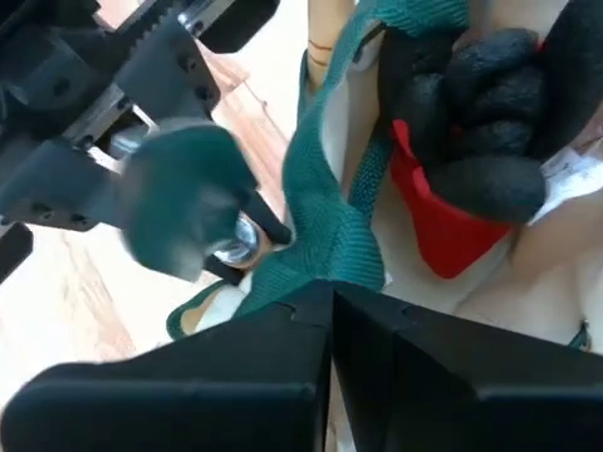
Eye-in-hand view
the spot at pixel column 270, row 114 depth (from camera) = 11in
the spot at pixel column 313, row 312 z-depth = 3in
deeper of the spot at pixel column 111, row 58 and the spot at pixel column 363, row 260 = The spot at pixel column 111, row 58
